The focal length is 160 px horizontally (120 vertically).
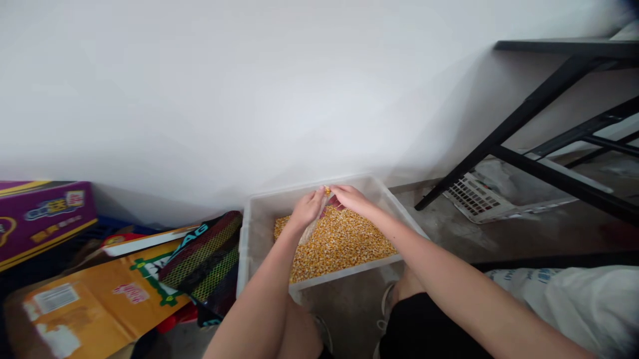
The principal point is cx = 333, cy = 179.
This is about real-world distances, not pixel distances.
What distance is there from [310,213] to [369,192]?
43.6 centimetres

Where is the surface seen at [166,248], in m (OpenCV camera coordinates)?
(-0.486, 0.267, 0.459)

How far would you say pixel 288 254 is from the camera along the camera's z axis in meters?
0.267

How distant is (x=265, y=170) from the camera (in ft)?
1.689

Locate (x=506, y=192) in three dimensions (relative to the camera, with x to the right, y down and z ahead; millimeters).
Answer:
(710, 67, 648)

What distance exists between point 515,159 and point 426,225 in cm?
52.7

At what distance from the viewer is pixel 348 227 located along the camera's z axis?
0.663 meters

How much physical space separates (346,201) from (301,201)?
0.339 ft

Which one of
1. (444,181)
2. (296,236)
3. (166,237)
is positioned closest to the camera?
(296,236)

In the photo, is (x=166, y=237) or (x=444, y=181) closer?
(x=166, y=237)

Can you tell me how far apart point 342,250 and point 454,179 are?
0.537m

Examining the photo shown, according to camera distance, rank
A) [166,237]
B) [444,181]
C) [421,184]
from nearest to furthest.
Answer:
[166,237], [444,181], [421,184]

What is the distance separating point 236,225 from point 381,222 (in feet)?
1.717

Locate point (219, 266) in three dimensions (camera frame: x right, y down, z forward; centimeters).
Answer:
(-32.4, 33.0, 45.0)

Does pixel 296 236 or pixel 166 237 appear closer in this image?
pixel 296 236

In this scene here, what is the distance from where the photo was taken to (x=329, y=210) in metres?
0.742

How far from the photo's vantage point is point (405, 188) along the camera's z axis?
918 millimetres

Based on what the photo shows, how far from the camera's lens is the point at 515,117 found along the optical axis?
35.5cm

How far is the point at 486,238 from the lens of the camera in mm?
744

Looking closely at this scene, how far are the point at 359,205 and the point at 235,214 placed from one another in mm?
491

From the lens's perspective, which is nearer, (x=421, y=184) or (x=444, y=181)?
(x=444, y=181)

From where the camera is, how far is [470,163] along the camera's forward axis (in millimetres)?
491

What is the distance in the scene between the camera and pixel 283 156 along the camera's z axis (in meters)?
0.497
